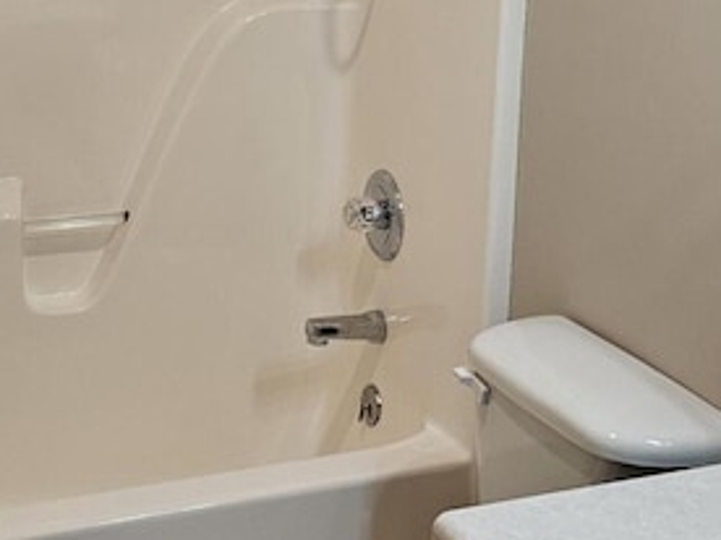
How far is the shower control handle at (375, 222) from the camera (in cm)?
270.6
